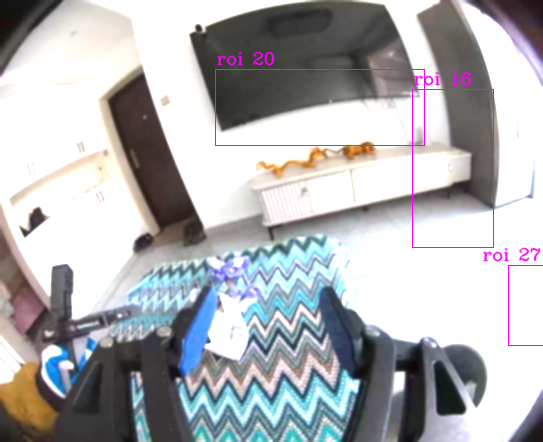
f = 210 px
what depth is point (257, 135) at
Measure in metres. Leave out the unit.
1.35
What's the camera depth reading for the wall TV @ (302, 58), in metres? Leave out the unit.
1.01
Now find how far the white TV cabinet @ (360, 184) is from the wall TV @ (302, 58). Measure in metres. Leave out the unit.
0.96
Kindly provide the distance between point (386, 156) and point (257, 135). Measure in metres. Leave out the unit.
0.91
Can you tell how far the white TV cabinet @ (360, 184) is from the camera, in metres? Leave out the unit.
1.24
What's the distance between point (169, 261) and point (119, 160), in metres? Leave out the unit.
1.48
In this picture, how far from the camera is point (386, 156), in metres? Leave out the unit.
1.18
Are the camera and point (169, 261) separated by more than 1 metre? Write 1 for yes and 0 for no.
1
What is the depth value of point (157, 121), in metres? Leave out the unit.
1.83
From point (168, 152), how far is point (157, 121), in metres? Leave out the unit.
0.41
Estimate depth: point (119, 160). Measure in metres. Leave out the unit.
1.95
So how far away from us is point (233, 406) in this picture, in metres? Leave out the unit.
0.22
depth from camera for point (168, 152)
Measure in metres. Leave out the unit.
2.02
